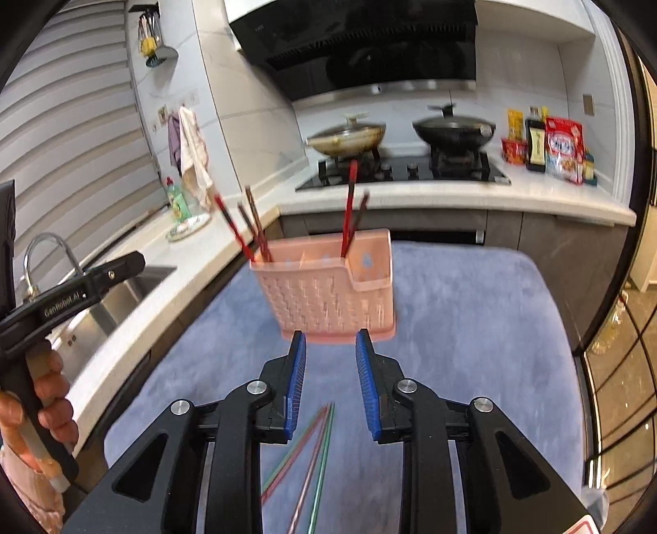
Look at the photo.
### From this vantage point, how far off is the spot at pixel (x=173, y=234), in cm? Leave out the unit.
84.2

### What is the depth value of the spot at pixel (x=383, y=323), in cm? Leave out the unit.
35.3

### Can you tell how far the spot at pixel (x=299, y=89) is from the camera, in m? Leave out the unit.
0.966

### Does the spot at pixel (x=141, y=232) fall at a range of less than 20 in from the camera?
No

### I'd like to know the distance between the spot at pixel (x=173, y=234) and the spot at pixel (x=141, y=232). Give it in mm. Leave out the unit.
215

